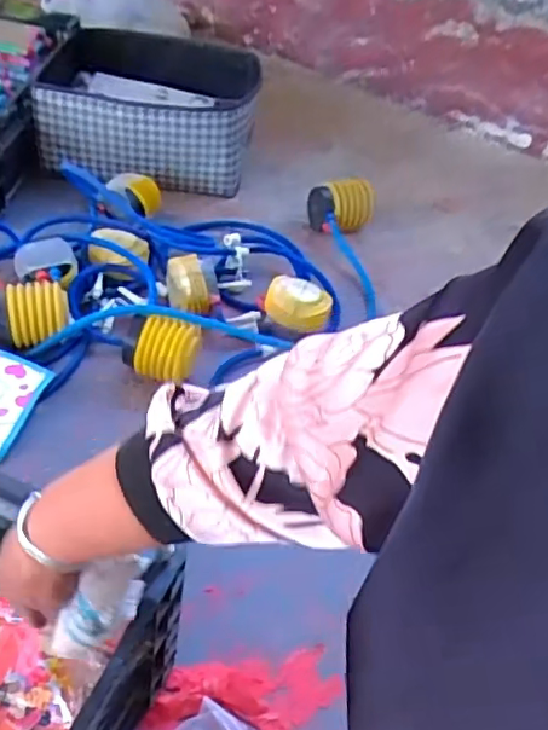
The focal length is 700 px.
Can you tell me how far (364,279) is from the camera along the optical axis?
132.8cm

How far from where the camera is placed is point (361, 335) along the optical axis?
359mm

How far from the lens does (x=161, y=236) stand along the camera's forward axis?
4.182 feet

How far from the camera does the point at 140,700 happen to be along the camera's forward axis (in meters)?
0.66

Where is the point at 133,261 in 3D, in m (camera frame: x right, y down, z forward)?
(-0.243, -0.173, 1.229)

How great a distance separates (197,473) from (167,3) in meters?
2.22

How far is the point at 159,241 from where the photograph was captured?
1.27m

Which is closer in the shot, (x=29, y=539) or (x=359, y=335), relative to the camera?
(x=359, y=335)

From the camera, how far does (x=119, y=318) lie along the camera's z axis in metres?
1.12

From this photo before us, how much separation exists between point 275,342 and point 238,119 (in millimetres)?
563

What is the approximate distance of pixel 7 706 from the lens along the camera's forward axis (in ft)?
1.88

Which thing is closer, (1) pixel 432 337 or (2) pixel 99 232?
(1) pixel 432 337

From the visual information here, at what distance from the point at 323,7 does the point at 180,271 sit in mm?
1181

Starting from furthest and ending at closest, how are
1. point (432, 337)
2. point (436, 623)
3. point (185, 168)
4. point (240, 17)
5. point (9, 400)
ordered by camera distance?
point (240, 17)
point (185, 168)
point (9, 400)
point (432, 337)
point (436, 623)

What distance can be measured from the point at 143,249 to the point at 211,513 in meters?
0.91

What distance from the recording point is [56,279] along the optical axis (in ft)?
3.81

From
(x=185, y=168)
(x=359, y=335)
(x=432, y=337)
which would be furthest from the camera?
(x=185, y=168)

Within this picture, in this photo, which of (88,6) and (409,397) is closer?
(409,397)

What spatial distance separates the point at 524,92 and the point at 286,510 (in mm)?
1660

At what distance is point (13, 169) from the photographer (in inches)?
58.47

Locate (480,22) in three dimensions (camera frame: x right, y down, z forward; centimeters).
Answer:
(46.6, -77.1, 177.6)

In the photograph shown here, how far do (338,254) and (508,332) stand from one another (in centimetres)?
121.3

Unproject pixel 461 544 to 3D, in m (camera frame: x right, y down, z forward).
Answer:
(0.051, 0.049, 0.191)
